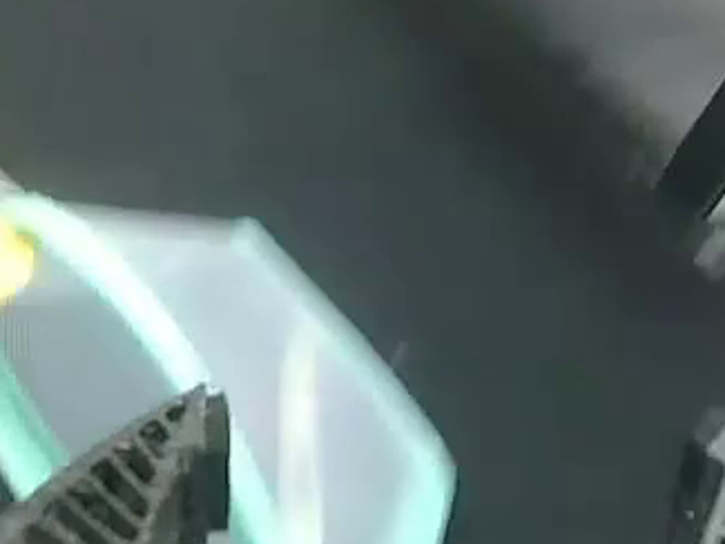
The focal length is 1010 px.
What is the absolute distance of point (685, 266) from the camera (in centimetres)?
50.7

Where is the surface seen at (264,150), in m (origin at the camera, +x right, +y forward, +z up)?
(-0.045, 0.461, 0.056)

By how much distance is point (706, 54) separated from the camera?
631 mm

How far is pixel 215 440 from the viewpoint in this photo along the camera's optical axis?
12.6 centimetres

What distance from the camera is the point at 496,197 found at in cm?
49.3

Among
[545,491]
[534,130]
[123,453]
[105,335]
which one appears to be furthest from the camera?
[534,130]

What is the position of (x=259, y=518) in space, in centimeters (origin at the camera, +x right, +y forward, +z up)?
(-2.1, 20.8, -5.1)

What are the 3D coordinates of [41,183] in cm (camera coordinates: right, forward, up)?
(-13.1, 41.0, 3.6)

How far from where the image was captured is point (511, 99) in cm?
53.8

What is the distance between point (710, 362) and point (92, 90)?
0.31m

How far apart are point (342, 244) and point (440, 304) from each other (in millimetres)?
50

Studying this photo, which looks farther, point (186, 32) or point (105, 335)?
point (186, 32)

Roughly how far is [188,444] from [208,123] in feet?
1.16

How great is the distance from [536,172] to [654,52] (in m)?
0.20

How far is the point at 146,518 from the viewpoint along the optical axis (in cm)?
10.6

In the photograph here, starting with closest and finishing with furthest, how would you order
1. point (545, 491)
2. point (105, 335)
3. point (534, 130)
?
1. point (105, 335)
2. point (545, 491)
3. point (534, 130)

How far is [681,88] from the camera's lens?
653 millimetres

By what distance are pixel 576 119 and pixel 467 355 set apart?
0.583 ft

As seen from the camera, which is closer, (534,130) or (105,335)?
(105,335)

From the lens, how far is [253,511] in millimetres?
207

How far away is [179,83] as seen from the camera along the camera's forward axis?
46.8 cm

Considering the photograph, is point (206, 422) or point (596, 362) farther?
point (596, 362)

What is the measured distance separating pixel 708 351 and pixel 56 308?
0.36 m
